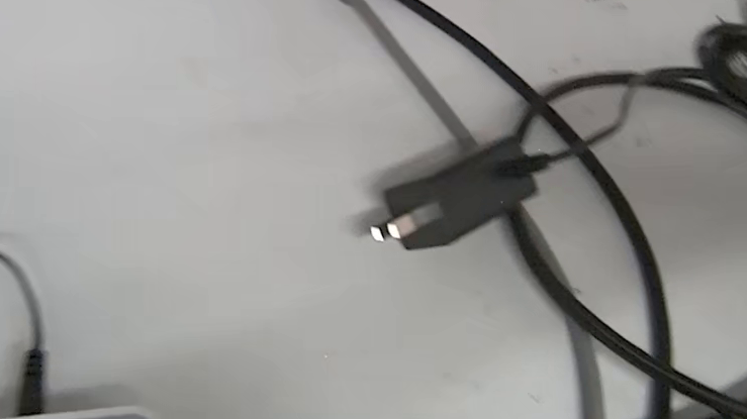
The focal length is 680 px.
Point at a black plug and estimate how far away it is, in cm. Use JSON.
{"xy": [435, 208], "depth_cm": 29.2}
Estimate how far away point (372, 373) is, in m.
0.249
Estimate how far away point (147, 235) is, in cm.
26.7
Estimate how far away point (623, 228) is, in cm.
30.8
